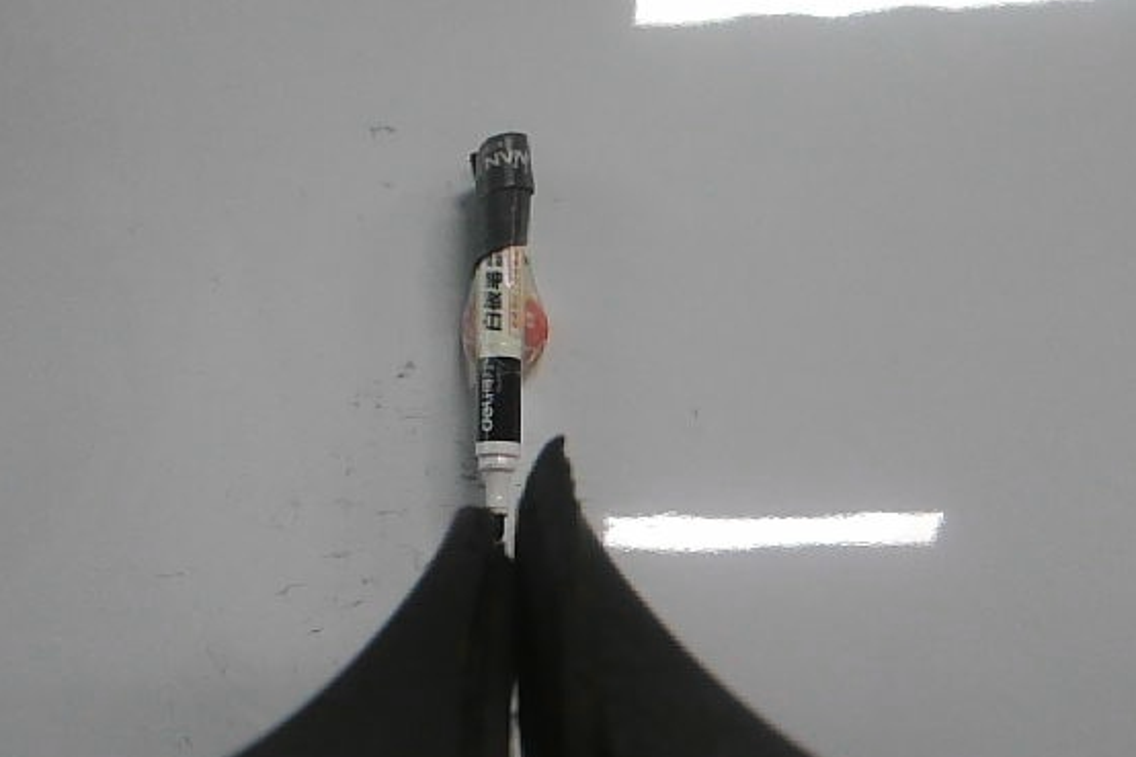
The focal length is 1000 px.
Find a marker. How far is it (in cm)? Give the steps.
Position in the image: (505, 323)
Opposite edges: (505, 134), (505, 524)
Size in pixels = 524 - 134 = 390 px
True size ≈ 13.1 cm
Depth = focal length * true size / size in pixels = 1000 * 13.1 / 390 = 33.6 cm
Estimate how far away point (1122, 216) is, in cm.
35.7
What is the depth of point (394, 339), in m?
0.351
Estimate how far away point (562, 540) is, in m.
0.110
